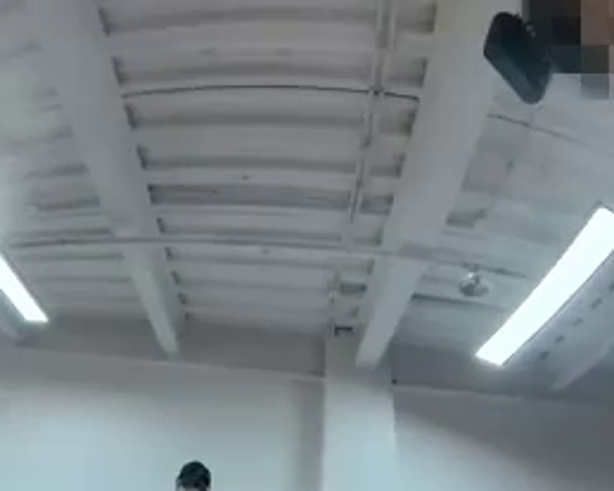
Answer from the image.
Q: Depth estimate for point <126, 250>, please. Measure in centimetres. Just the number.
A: 190.1
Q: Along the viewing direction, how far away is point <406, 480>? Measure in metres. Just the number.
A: 2.091
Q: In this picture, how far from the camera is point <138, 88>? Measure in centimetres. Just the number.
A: 162.3
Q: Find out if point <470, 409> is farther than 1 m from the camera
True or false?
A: True.
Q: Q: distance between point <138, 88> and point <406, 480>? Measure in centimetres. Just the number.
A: 277.6
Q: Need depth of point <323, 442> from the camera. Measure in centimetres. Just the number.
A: 210.7
